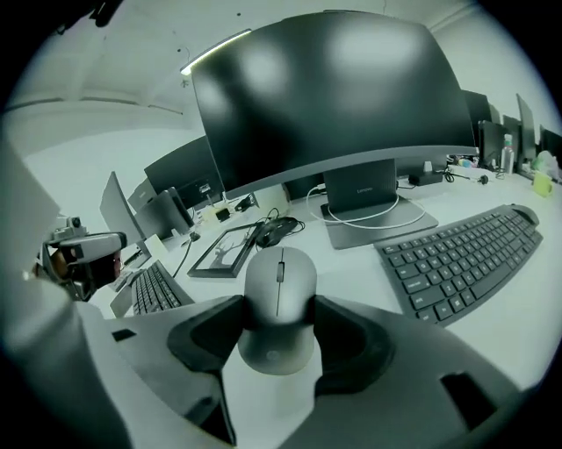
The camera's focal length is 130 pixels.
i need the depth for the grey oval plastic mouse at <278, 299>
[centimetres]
8.8

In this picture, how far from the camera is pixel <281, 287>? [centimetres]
9.2

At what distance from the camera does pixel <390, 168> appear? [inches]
9.0

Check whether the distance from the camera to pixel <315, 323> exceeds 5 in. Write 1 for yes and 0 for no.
0

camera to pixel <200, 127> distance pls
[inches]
96.4

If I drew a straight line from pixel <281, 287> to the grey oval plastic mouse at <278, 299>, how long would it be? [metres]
0.009

